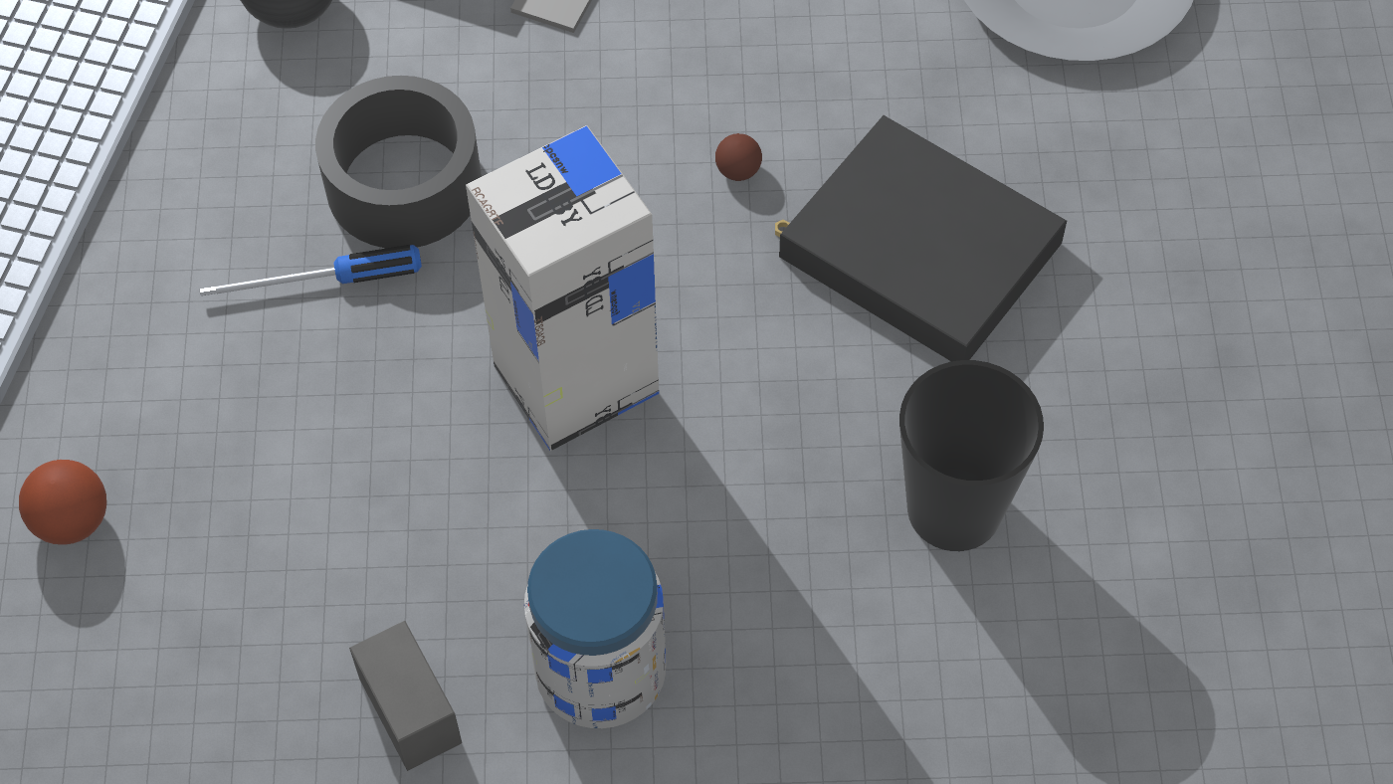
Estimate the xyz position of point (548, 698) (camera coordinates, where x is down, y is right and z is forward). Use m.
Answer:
(0.168, -0.081, 1.295)

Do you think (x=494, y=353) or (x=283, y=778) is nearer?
(x=283, y=778)

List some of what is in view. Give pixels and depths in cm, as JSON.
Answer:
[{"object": "cup", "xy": [966, 443], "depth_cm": 136.0}]

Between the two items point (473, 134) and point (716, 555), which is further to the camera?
point (473, 134)

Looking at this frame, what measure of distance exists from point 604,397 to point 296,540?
0.196 metres

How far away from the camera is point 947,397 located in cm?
132.4

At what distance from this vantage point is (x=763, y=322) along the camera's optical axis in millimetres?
1438

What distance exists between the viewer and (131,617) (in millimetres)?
1342

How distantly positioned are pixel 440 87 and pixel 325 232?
0.115m

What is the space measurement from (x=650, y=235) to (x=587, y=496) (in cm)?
18.9

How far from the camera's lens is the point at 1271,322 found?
1.436 m

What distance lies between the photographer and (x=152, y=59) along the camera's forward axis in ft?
4.999

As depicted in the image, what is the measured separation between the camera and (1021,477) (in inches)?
50.56

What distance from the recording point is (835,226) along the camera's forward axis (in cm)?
144.1

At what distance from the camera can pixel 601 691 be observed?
1.256 meters

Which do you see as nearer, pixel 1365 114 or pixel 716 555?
pixel 716 555

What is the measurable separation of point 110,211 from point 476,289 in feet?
0.784

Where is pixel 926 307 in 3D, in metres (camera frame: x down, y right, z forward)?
(-0.050, 0.137, 1.411)
